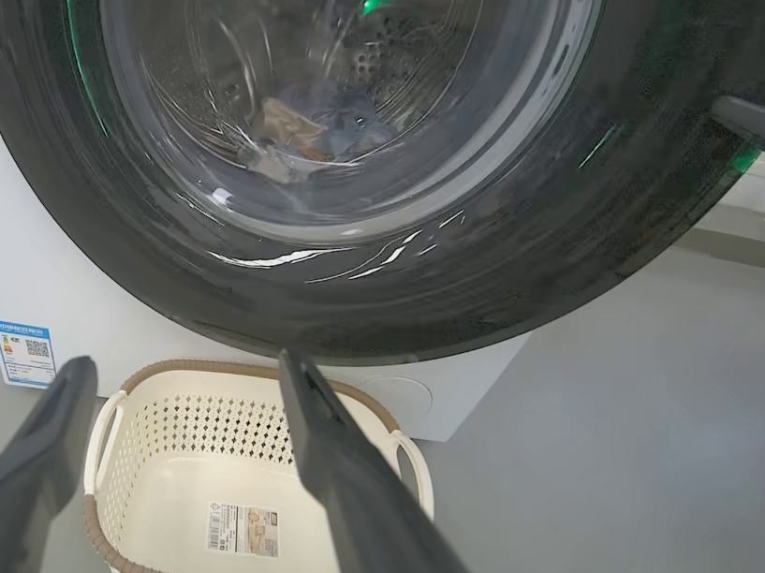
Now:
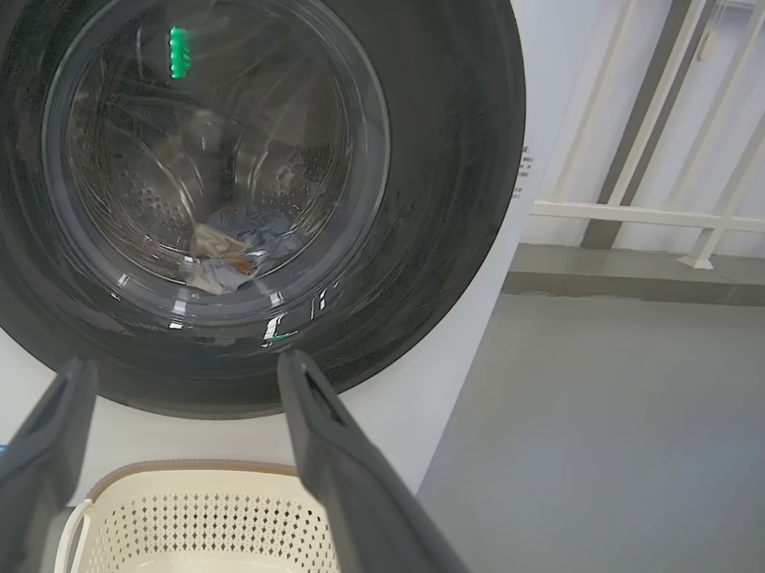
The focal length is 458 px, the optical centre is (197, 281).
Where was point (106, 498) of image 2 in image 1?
[139, 392]
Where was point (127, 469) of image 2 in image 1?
[163, 365]
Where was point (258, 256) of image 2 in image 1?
[335, 144]
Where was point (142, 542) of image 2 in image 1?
[170, 439]
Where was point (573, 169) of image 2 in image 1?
hidden
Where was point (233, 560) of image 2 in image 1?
[260, 467]
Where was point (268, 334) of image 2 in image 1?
[343, 238]
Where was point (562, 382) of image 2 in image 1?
[618, 333]
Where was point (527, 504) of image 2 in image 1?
[567, 450]
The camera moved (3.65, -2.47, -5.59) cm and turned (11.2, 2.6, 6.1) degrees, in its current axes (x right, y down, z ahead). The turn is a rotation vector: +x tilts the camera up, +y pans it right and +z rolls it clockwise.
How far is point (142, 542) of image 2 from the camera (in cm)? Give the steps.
Same point in image 1: (170, 439)
Lens distortion: small
Corrected for the turn = (170, 439) rotated by (-11.2, -2.6, -6.1) degrees = (169, 552)
Shift in x = 169 - 142 = 27 px
Pixels from centre = 169 - 197 = -28 px
Depth = (focal length * move right - pixels from centre * move ahead) / shift = (458 * 3.65 - (-28) * (-5.59)) / 27 = (1671.7 - 156.52) / 27 = 1515.18 / 27 = 56.1 cm
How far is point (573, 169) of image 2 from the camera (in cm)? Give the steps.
Same point in image 1: hidden, so can't triangulate
Depth by eye ~ 123.7 cm
